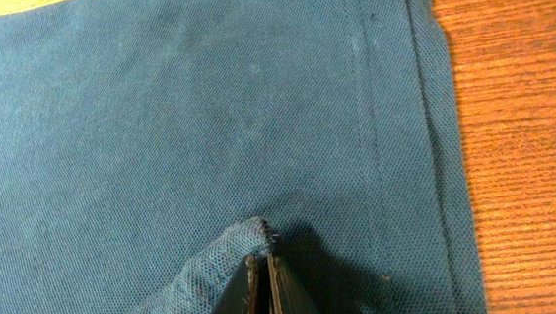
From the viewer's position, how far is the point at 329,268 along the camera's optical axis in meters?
0.106

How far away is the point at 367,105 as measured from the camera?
0.121m

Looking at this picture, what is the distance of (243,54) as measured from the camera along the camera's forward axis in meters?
0.141

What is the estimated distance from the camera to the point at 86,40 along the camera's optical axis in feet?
0.536

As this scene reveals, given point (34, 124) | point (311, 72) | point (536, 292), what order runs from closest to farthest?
point (536, 292)
point (311, 72)
point (34, 124)

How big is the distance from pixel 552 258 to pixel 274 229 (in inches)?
3.35

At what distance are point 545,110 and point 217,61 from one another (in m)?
0.126

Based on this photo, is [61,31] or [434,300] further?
[61,31]

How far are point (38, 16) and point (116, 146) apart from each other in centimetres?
10.6

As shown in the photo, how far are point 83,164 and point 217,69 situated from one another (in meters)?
0.073

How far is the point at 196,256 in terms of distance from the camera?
0.375 ft

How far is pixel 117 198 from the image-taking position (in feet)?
0.426

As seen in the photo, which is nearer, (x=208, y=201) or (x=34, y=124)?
(x=208, y=201)

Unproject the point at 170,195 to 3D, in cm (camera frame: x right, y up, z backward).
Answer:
(-4.3, -1.5, -12.6)

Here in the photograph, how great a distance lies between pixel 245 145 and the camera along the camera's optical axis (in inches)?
4.91

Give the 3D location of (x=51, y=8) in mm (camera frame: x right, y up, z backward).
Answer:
(-127, 83, -174)

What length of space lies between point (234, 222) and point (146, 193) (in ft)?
0.132

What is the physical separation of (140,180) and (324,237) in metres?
0.078

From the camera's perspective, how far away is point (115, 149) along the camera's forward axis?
0.138m

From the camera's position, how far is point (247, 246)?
10.6cm

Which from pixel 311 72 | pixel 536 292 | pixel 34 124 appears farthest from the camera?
pixel 34 124

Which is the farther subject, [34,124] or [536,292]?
[34,124]

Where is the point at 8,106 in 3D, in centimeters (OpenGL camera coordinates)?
(-14.0, 2.6, -16.0)
